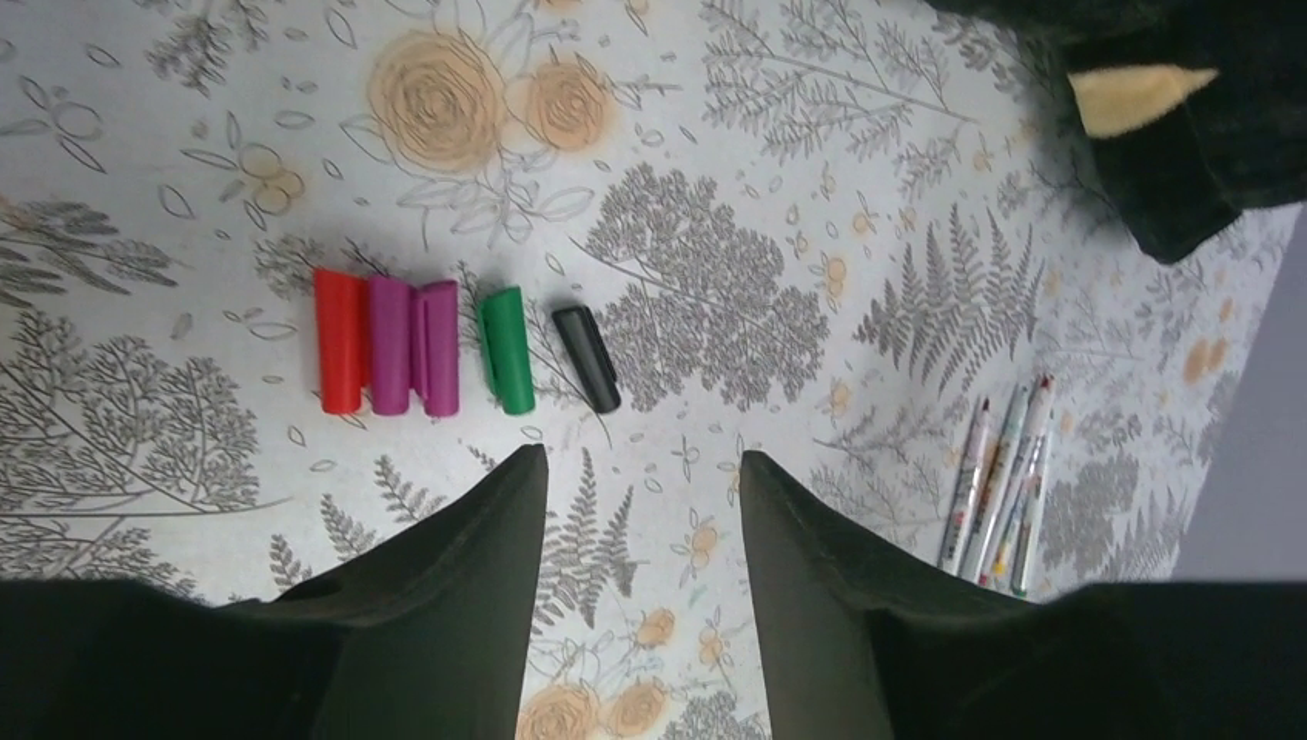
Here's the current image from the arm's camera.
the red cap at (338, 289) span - 3.9cm
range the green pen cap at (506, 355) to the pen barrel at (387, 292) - 4.1cm
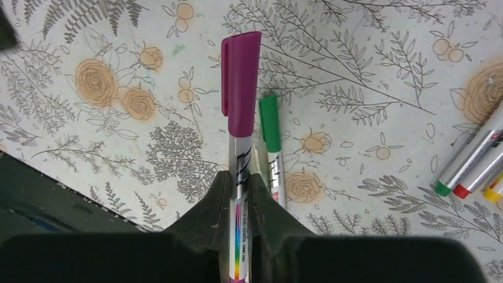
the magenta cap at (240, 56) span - 3.9cm
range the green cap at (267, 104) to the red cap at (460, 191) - 14.3cm
